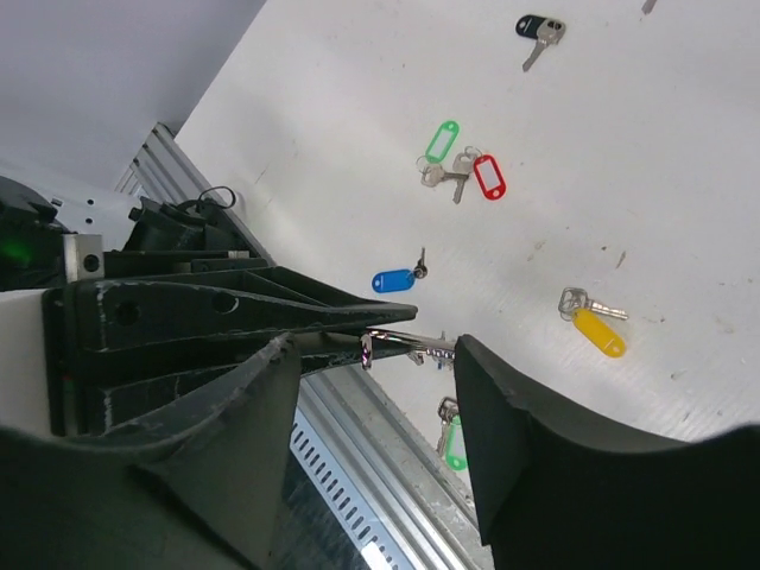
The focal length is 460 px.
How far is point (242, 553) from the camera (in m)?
0.083
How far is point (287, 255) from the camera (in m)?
0.555
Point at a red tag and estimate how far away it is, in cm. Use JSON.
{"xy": [489, 177], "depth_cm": 44.5}
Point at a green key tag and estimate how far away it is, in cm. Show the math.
Pixel: (447, 133)
Opposite edges: (429, 162), (454, 121)
Span in pixels = √((454 - 429)² + (162 - 121)²) = 48 px
Real span ≈ 4.9 cm
Depth = focal length × real span / span in pixels = 460 × 4.9 / 48 = 47.0 cm
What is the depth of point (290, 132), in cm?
59.2
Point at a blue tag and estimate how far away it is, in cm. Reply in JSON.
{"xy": [388, 282], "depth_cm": 47.7}
